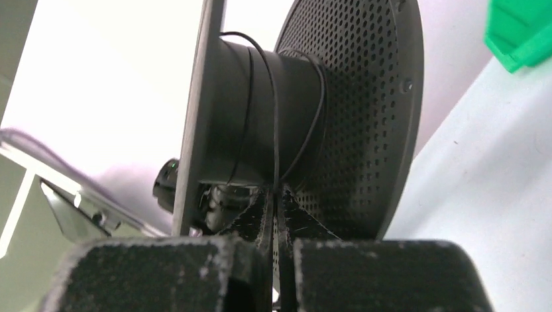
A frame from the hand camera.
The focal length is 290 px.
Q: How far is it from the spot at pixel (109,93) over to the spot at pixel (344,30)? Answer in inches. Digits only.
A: 29.1
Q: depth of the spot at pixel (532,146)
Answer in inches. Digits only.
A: 13.9
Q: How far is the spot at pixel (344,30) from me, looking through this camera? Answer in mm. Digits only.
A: 136
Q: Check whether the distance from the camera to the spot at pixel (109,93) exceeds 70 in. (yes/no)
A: No
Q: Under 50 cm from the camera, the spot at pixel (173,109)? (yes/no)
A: No
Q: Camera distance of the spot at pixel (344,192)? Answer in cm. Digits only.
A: 13.1
